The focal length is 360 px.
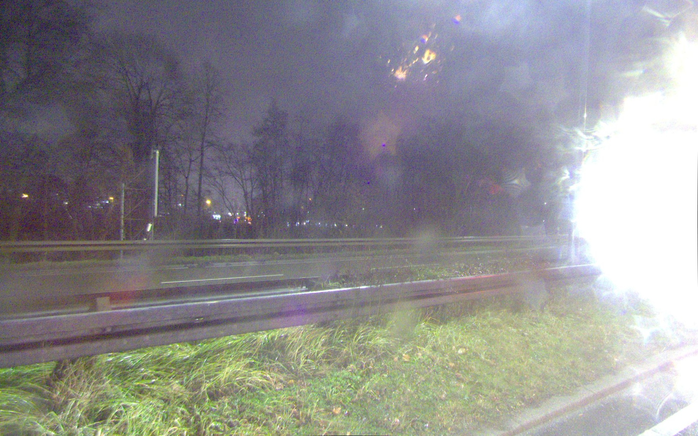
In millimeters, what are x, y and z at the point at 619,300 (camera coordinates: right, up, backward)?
(4547, -1298, -6080)

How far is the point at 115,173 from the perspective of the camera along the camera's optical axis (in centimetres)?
1235

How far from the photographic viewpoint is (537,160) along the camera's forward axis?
35.6 meters

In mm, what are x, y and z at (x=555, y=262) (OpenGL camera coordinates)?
(3313, -655, -5821)

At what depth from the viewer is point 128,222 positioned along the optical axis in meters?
12.8

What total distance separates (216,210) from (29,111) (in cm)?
1029

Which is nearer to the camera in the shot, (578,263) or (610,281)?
(578,263)

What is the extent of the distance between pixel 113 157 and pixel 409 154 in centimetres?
4327

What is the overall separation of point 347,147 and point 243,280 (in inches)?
1421

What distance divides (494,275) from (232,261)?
10.2 m

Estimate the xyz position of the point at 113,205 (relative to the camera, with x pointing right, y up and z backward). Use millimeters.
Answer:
(-8266, 518, -12435)

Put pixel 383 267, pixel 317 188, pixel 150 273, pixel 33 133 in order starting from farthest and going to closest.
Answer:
pixel 317 188 → pixel 33 133 → pixel 150 273 → pixel 383 267

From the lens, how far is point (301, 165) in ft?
134

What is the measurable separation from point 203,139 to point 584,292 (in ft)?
137

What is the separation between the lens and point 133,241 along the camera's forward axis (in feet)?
38.6

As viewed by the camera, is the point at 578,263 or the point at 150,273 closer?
the point at 578,263

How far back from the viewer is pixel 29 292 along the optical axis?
260 inches

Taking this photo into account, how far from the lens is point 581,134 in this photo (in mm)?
6011

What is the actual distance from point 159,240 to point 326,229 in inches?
418

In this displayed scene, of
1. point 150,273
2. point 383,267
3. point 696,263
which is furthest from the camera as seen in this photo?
point 150,273

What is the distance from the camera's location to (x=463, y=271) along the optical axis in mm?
4679

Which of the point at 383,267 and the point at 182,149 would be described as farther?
the point at 182,149

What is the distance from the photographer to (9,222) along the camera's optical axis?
16309 mm
